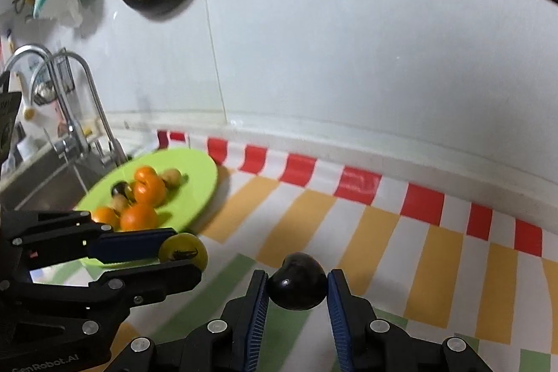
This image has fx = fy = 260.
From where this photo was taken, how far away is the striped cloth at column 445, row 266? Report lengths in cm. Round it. Looks like 20 cm.
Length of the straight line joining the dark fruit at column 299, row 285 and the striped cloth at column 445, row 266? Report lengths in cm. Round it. Close to 15 cm.
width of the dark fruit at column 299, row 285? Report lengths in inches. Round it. Approximately 1 in.
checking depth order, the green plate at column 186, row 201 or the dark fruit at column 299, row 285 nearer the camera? Looks like the dark fruit.
